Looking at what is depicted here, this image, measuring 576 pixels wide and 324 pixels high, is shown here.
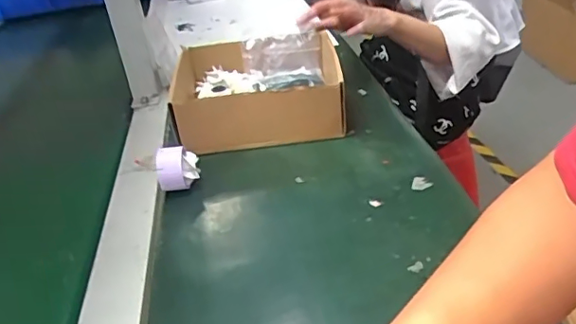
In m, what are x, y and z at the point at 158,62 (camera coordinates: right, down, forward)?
(-0.188, -0.146, 0.790)

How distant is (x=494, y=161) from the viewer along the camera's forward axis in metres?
1.835

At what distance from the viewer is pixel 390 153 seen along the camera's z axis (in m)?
0.590

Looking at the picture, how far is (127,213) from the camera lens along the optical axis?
541 millimetres

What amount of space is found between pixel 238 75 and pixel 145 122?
5.81 inches

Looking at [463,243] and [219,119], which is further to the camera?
[219,119]

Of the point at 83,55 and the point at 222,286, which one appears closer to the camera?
the point at 222,286

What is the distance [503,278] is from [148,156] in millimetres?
426

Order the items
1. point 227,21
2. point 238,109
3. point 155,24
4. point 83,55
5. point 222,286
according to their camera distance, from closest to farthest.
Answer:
point 222,286 < point 238,109 < point 155,24 < point 227,21 < point 83,55

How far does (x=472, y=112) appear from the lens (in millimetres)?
1141

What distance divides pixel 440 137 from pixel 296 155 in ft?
1.884

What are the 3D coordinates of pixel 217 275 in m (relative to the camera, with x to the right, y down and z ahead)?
(-0.061, 0.097, 0.465)

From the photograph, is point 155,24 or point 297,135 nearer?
point 297,135

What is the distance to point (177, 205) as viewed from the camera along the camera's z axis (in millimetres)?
565

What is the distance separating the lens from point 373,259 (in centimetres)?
45.9

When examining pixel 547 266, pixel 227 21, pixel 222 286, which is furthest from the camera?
pixel 227 21

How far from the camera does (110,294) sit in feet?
1.452

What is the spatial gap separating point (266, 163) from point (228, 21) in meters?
0.528

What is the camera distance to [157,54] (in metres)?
0.788

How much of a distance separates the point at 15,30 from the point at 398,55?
754mm

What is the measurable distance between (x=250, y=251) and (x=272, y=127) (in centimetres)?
18.3

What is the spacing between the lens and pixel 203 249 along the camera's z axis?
0.497m

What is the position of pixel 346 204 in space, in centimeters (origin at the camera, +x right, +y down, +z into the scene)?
(5.7, 4.1, 52.7)
